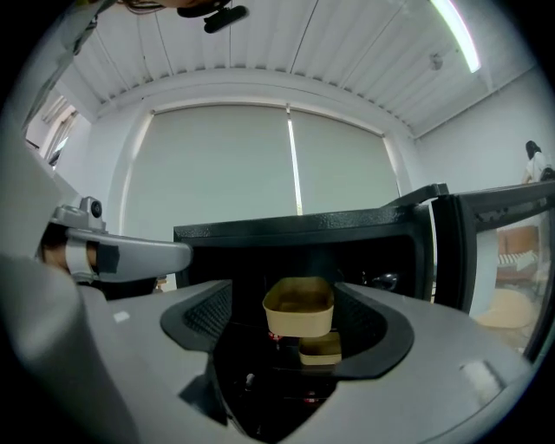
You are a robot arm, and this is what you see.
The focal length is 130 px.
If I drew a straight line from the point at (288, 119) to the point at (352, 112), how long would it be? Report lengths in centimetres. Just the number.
101.0
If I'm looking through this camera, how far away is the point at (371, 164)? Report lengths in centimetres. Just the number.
154.7
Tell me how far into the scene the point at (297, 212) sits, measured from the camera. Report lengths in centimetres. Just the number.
121.4
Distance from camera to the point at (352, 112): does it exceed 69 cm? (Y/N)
Y.
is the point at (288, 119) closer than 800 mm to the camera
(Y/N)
N.
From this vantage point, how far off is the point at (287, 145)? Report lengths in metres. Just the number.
1.287
